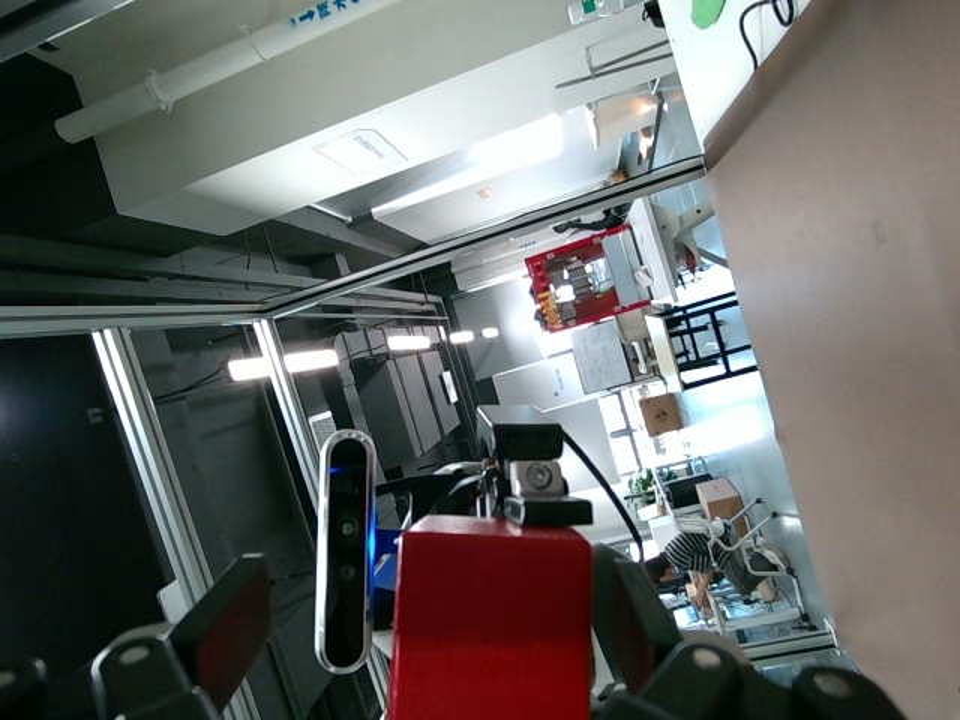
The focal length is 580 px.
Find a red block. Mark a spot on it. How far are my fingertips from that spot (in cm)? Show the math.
Where the fingertips would meet: pixel (445, 573), depth: about 16.4 cm
Red block: pixel (491, 623), depth: about 18.0 cm
Forward = object depth - fingertip depth = 18.0 - 16.4 = 1.6 cm
Right of the fingertips: about 1.3 cm
Down from the fingertips: about 2.2 cm
Total distance = sqrt(forward^2 + right^2 + down^2) = sqrt(1.6^2 + 1.3^2 + 2.2^2) = 3.0 cm
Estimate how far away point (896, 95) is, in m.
0.573
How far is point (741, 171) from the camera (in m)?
1.094
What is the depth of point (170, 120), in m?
2.957
